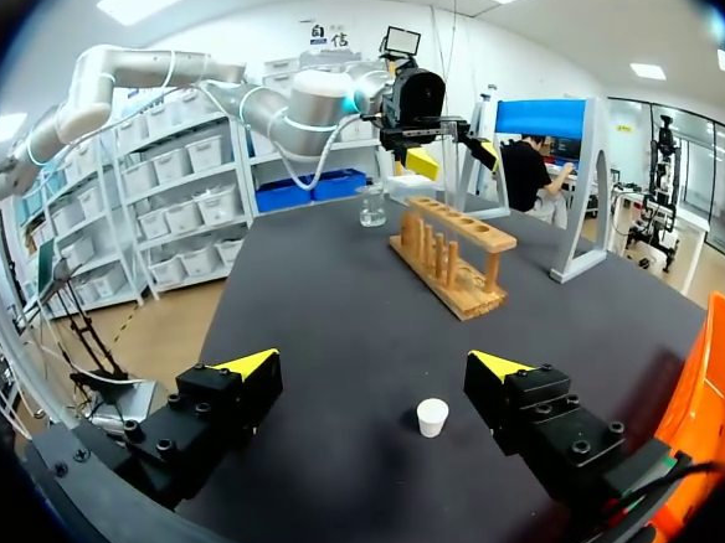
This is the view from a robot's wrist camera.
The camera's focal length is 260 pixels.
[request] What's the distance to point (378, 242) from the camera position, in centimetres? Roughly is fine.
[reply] 50 cm.
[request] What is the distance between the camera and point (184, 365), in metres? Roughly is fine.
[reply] 1.22 m.
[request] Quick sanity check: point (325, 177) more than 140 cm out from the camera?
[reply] Yes.
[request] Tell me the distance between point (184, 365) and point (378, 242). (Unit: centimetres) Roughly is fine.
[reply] 145 cm.
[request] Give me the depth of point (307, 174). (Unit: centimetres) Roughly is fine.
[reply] 232 cm.
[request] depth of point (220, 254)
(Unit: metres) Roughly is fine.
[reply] 2.05 m.
